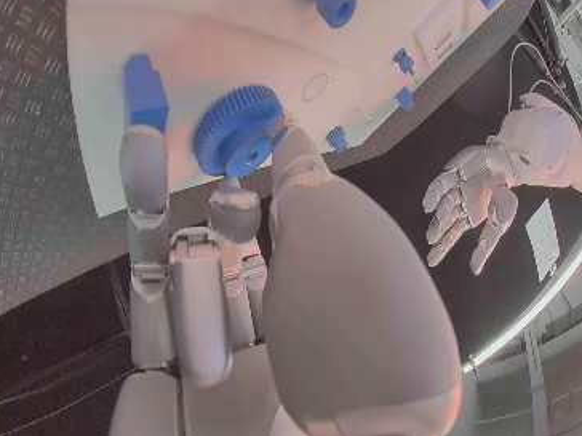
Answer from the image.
the gear at 235,128 - width	5.6 cm
the gear at 235,128 range from camera	11.3 cm
